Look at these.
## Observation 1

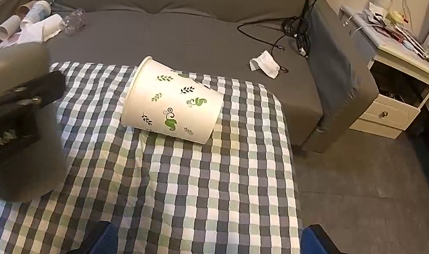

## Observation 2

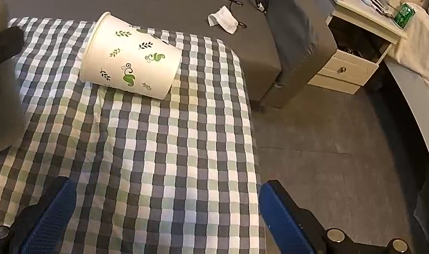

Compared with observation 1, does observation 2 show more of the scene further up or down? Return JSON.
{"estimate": "down"}

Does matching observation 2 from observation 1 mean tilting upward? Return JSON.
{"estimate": "no"}

